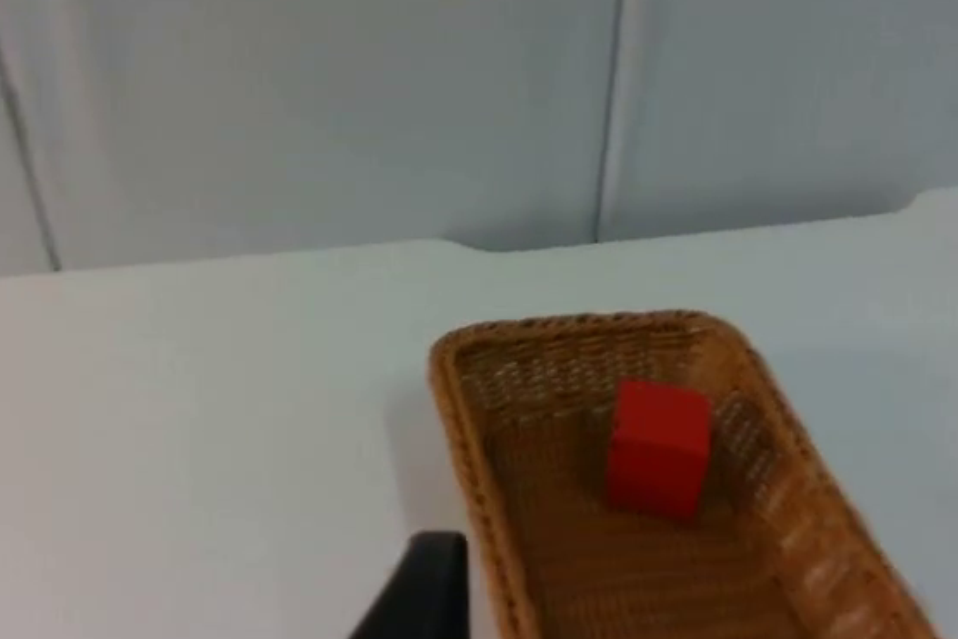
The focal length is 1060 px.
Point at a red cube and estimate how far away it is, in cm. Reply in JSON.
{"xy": [658, 444], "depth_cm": 54.0}
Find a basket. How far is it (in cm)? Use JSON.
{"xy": [805, 518], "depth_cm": 53.7}
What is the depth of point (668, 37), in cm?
74.9
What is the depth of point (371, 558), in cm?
56.1
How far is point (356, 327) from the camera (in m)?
0.721
